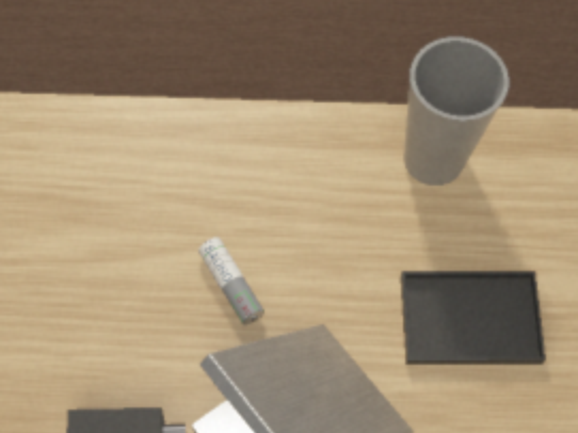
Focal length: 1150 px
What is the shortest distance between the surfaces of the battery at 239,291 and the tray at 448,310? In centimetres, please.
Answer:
Around 10cm.
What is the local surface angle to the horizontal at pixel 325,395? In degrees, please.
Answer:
Around 45°.
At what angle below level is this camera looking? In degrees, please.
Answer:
Around 63°.
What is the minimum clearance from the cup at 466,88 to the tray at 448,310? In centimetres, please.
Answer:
Around 7cm.
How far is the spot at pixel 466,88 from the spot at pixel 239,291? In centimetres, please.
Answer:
Around 22cm.
